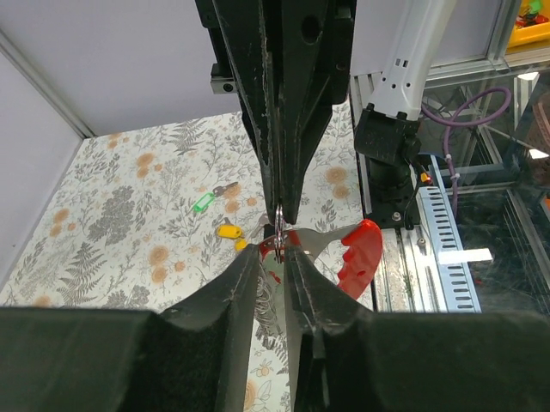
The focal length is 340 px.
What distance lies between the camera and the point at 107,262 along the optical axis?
0.628 metres

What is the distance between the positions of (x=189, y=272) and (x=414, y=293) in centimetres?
35.8

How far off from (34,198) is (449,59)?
99.6 centimetres

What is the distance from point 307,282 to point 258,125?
72mm

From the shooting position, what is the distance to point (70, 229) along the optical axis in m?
0.704

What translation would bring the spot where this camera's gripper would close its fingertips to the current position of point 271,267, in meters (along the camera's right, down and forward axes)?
(0.001, 0.009, 0.011)

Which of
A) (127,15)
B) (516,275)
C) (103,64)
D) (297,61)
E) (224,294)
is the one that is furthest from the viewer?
(103,64)

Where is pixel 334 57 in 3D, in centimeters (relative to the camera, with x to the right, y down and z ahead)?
(2.9, -7.6, 16.5)

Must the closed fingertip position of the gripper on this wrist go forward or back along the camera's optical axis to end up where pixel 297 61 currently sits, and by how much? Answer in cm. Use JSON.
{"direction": "back", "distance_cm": 1.8}

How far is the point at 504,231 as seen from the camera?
48.1cm

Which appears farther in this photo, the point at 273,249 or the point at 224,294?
the point at 273,249

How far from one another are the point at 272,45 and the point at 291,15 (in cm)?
1.3

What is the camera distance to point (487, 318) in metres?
0.033

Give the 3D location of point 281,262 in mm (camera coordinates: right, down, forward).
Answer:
(2, 24, 158)

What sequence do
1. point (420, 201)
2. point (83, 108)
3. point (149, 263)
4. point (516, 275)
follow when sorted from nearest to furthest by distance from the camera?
point (516, 275)
point (420, 201)
point (149, 263)
point (83, 108)

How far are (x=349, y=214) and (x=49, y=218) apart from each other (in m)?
0.659

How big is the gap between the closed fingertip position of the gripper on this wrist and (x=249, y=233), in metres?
0.441

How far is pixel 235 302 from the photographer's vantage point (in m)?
0.082

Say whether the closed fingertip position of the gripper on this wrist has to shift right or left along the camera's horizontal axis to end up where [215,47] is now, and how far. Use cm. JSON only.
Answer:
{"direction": "left", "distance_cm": 2.9}

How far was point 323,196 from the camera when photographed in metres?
0.596

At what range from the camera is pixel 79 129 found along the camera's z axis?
2.982ft

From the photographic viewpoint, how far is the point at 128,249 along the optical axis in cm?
63.4

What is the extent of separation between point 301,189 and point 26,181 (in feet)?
2.769

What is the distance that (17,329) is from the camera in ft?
0.105

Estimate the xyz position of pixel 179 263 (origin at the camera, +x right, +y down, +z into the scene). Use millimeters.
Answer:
(-172, 94, 585)

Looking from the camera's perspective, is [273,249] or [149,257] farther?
[149,257]

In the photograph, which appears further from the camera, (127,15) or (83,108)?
(83,108)
